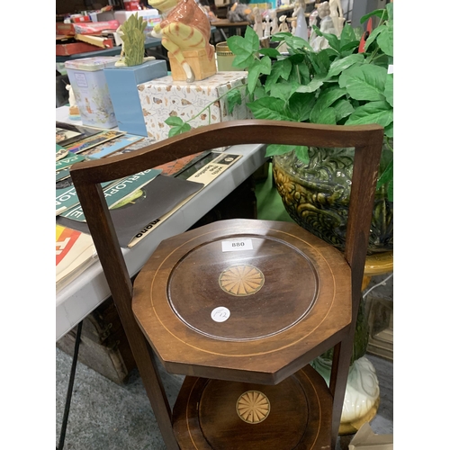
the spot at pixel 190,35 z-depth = 1105 mm
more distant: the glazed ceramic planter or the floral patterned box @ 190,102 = the floral patterned box
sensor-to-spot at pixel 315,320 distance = 741 mm
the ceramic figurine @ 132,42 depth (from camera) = 1168 mm
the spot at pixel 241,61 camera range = 959 mm
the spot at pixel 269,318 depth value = 758 mm
